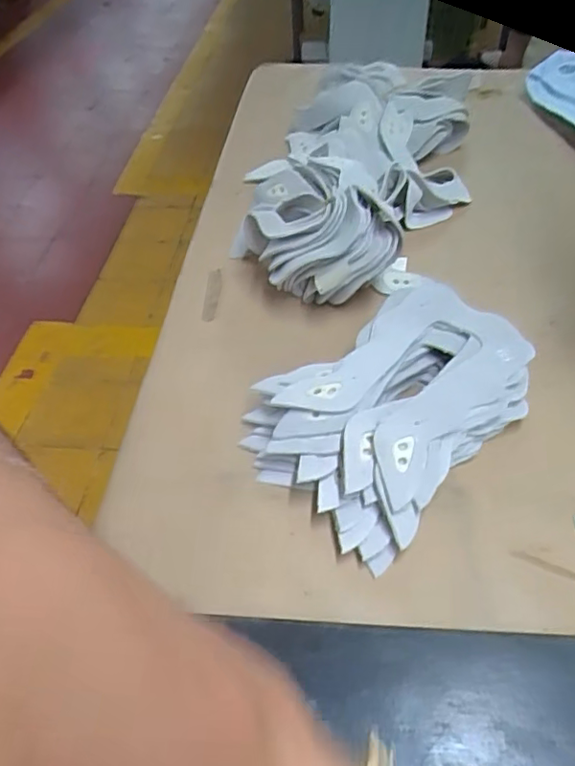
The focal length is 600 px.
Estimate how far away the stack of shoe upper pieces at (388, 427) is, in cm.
32.1
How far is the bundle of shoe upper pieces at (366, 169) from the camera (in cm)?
47.4
